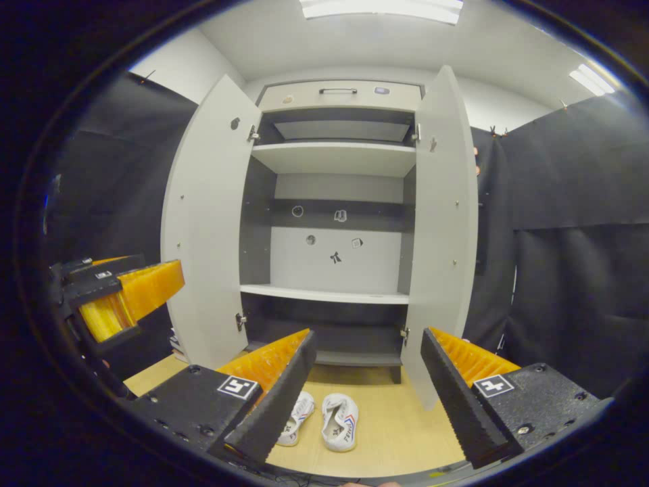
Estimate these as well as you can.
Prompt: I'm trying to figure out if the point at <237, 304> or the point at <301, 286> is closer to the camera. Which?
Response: The point at <237, 304>.

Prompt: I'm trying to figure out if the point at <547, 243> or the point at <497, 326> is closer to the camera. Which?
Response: The point at <547, 243>.

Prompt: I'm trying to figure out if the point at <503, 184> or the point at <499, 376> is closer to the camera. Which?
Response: The point at <499, 376>.

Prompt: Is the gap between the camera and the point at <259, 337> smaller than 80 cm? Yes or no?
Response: Yes.

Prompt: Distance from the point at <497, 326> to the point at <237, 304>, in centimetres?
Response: 139.0 cm.

